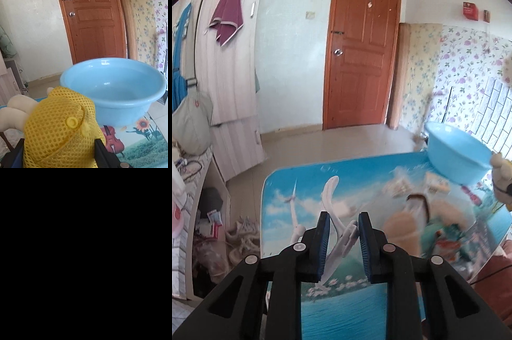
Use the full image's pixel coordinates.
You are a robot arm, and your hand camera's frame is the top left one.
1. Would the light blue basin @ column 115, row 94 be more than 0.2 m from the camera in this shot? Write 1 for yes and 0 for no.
1
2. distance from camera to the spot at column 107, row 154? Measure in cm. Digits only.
8.1
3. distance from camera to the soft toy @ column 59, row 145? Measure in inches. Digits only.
3.2
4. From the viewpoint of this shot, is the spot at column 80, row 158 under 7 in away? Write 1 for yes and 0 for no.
1
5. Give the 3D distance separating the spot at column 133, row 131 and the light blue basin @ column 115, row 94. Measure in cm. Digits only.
13.9
